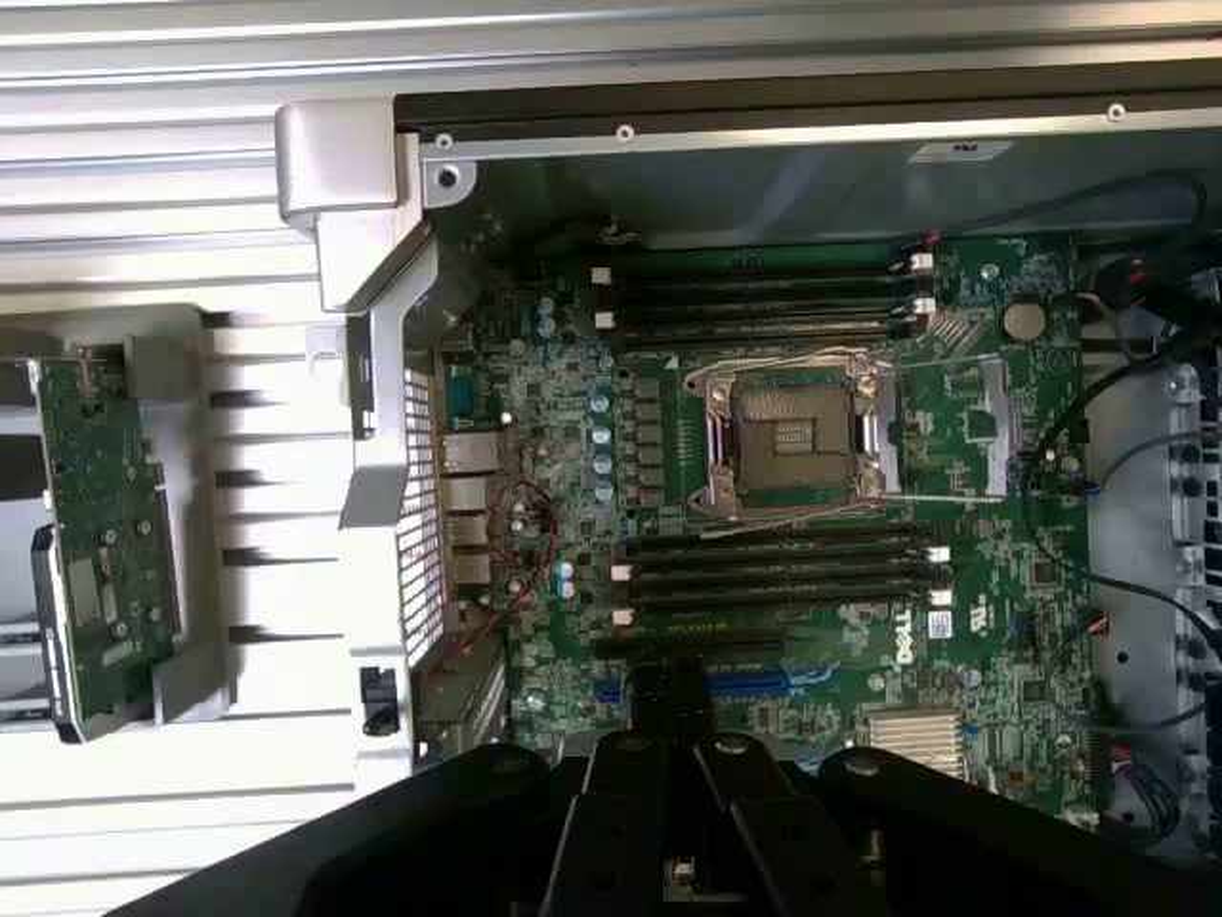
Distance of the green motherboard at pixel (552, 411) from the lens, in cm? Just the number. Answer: 35.8
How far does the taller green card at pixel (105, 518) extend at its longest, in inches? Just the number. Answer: 6.1
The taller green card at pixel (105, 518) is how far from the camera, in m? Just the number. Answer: 0.318
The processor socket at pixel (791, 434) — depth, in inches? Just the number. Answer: 14.0
